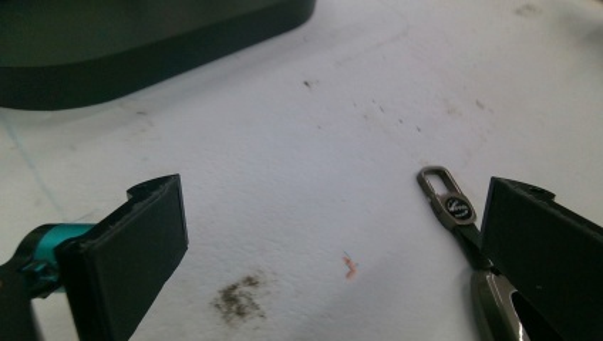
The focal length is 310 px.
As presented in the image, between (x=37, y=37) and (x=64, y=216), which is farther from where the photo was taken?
(x=37, y=37)

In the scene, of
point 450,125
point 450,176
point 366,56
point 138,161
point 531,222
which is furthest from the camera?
point 366,56

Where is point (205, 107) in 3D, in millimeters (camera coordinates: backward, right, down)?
(-203, -63, -42)

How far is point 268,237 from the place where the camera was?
159mm

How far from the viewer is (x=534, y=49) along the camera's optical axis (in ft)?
1.097

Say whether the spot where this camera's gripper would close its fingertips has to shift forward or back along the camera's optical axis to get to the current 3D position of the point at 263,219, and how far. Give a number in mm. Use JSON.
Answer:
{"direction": "forward", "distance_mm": 51}

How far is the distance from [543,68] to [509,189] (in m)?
0.318

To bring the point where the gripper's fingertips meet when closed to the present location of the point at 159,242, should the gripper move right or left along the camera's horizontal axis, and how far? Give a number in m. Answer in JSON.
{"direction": "left", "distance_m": 0.045}

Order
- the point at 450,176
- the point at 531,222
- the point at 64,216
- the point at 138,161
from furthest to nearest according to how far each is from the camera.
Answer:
the point at 450,176
the point at 138,161
the point at 64,216
the point at 531,222

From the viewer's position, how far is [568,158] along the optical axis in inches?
9.32

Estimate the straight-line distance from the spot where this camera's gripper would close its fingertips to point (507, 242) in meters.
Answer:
0.057

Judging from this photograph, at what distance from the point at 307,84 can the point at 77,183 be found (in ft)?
0.524

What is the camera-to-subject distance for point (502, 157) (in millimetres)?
225

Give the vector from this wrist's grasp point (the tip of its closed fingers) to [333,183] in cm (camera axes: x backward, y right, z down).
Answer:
(-7.2, 0.9, 0.1)

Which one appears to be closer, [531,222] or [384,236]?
[531,222]

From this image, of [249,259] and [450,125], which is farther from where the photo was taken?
[450,125]

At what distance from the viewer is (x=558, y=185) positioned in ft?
0.714

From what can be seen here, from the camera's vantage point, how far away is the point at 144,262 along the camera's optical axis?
0.224ft

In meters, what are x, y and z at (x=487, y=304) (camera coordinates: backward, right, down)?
(-0.146, 0.088, 0.064)

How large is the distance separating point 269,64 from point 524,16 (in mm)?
352

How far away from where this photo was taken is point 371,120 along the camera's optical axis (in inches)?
8.80

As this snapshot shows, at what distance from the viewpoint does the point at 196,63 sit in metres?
0.220

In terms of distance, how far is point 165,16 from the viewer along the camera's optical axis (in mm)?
252

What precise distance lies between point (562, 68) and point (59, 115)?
1.452 ft

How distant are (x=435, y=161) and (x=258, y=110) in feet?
0.414

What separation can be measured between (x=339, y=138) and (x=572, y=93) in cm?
25.6

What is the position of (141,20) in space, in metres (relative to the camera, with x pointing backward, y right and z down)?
(-0.243, -0.127, -0.119)
